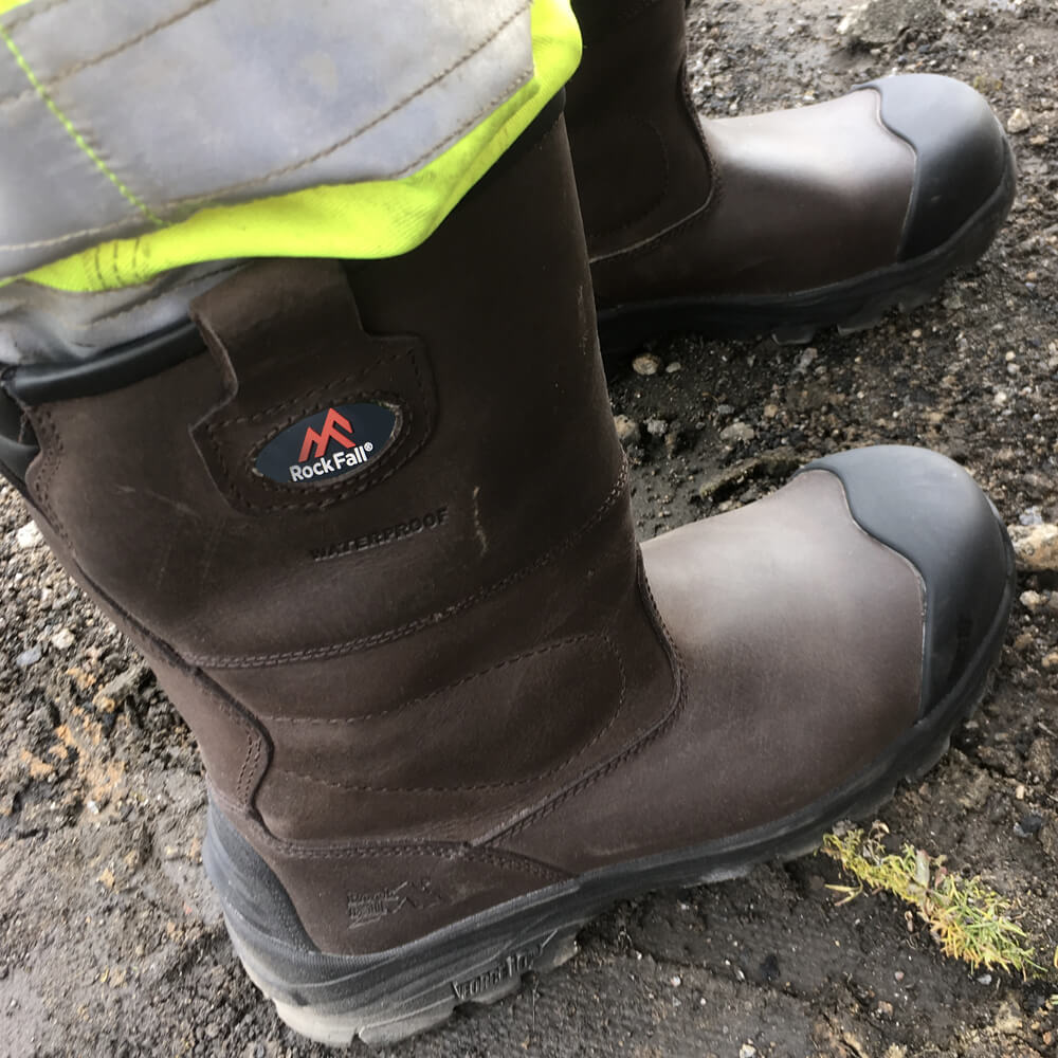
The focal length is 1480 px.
> In the real world which is larger: the heel of boot at x=384, y=974 or the green weed sprouting?
The heel of boot
> how long is the thing, the boot sole at x=565, y=905
[inches]
~12.3 inches
> From the camera, how far is the heel of boot at x=384, y=974 (inches)?
~23.1 inches
